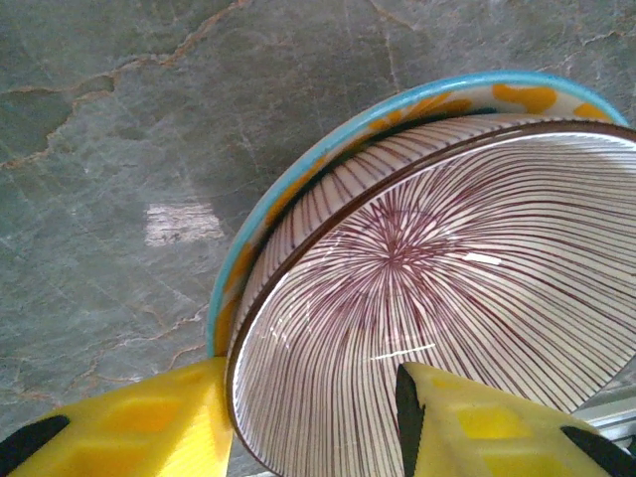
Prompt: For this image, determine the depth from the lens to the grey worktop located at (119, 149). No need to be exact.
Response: Around 0.11m

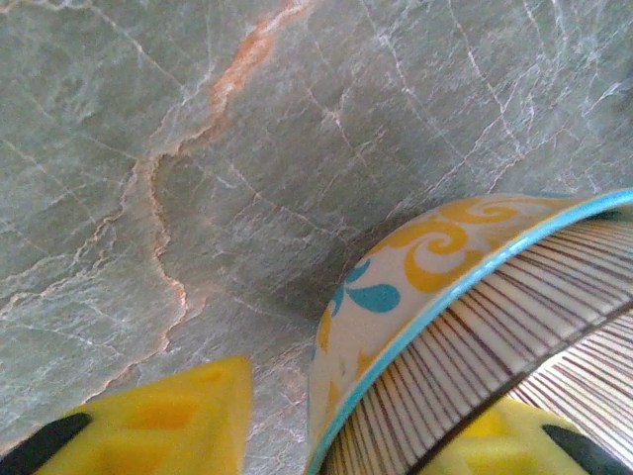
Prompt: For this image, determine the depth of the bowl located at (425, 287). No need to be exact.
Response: Around 0.07m

